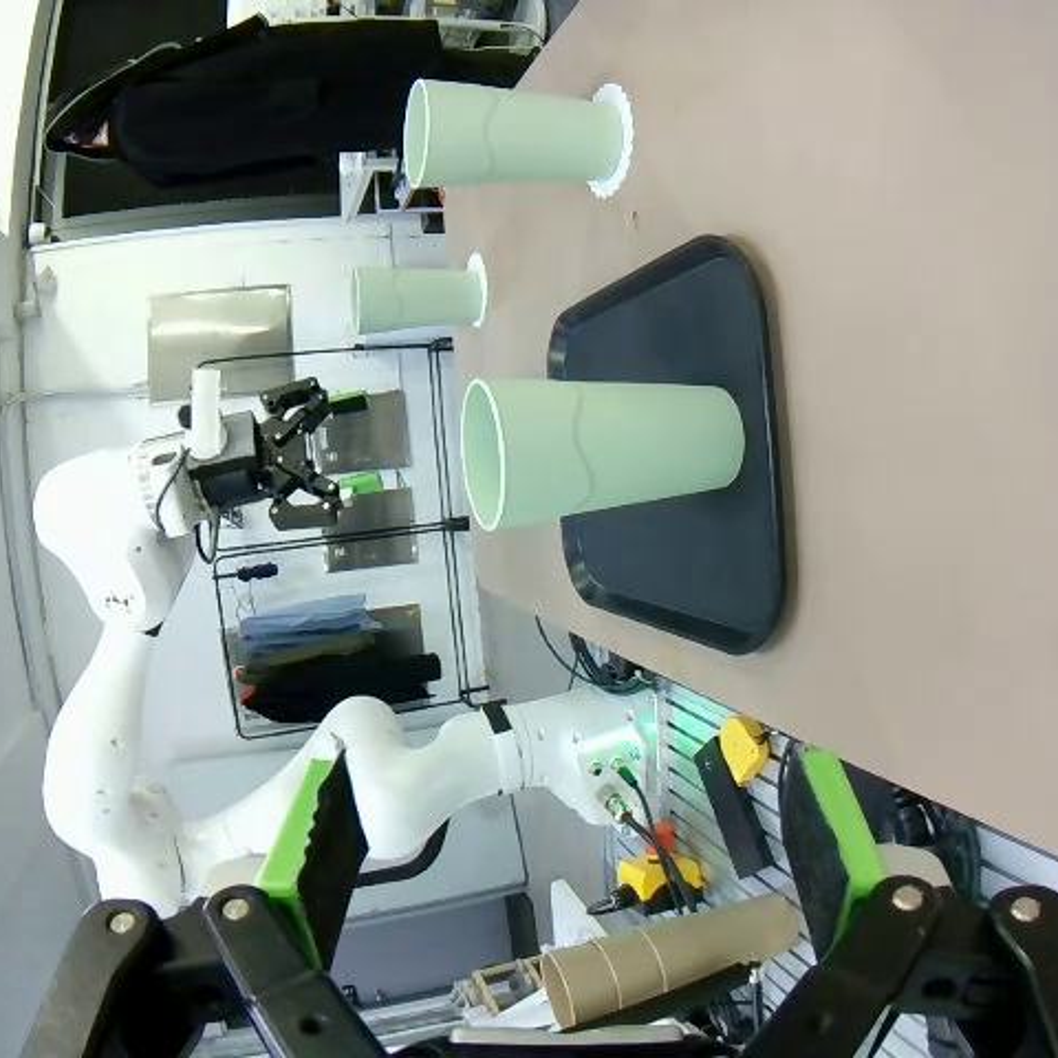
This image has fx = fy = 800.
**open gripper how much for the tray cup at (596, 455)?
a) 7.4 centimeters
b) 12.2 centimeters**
a) 7.4 centimeters

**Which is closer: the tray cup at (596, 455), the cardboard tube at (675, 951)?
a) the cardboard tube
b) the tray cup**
b) the tray cup

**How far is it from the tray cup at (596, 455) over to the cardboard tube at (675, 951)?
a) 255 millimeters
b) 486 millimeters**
b) 486 millimeters

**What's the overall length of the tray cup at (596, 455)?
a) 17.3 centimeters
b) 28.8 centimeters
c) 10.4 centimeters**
a) 17.3 centimeters

